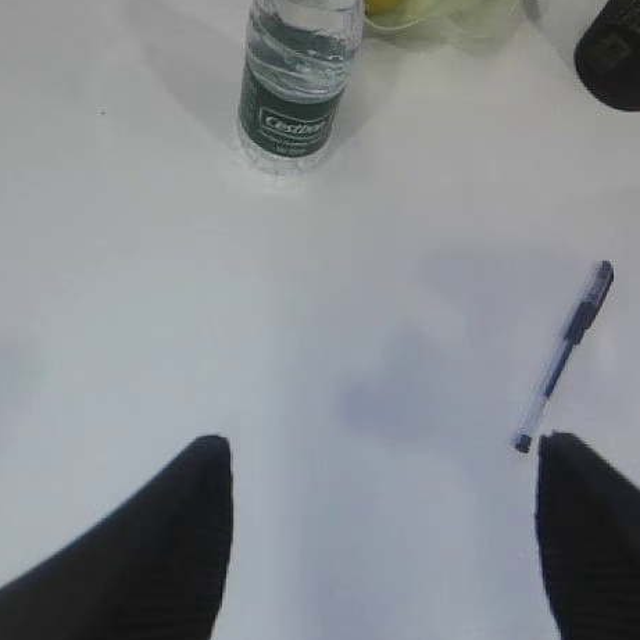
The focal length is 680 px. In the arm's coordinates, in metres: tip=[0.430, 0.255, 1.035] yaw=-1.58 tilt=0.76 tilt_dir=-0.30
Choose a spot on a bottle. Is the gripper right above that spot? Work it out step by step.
Bottle: at (293, 77)
Going straight down, the gripper lands at: (246, 533)
Offset right in the picture ≈ -0.001 m
Offset up in the picture ≈ 0.220 m
Picture right, in the arm's axes = (cos(yaw), sin(yaw)) = (cos(-1.58), sin(-1.58)) = (-0.009, -1.000)
Picture up, in the arm's axes = (-sin(yaw), cos(yaw)) = (1.000, -0.009)
Move = offset right · picture right + offset up · picture up = -0.001 · (-0.009, -1.000) + 0.220 · (1.000, -0.009) = (0.220, -0.001) m
Target = tip + move = (0.430, 0.255) + (0.220, -0.001) = (0.650, 0.254) m
Distance to move = √(0.220² + (-0.001)²) = 0.220 m
Lined up (within 0.02 m)? 0.220 ≥ 0.02, so no
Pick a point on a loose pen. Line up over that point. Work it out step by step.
Loose pen: at (567, 354)
Going straight down, the gripper lands at: (246, 533)
Offset right in the picture ≈ 0.195 m
Offset up in the picture ≈ 0.112 m
Picture right, in the arm's axes = (cos(yaw), sin(yaw)) = (cos(-1.58), sin(-1.58)) = (-0.009, -1.000)
Picture up, in the arm's axes = (-sin(yaw), cos(yaw)) = (1.000, -0.009)
Move = offset right · picture right + offset up · picture up = 0.195 · (-0.009, -1.000) + 0.112 · (1.000, -0.009) = (0.110, -0.196) m
Target = tip + move = (0.430, 0.255) + (0.110, -0.196) = (0.540, 0.059) m
Distance to move = √(0.110² + (-0.196)²) = 0.225 m
Lined up before moving (within 0.02 m)? 0.225 ≥ 0.02, so no
